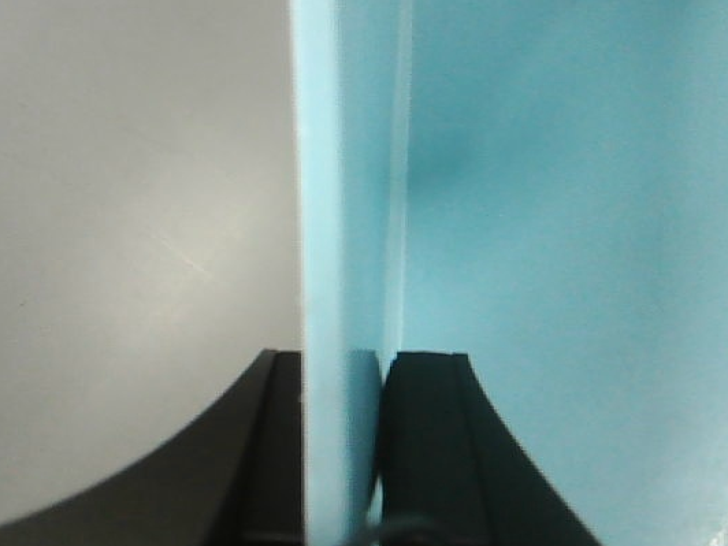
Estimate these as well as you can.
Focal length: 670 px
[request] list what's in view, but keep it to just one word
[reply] gripper
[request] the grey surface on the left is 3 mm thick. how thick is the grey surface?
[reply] it's 3 mm thick.
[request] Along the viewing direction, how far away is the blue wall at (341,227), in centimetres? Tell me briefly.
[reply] About 13.8 cm from the camera.
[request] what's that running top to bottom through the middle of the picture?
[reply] a raised blue edge
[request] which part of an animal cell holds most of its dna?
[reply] the nucleus
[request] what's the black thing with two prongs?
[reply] it's the robot's gripper fingers.
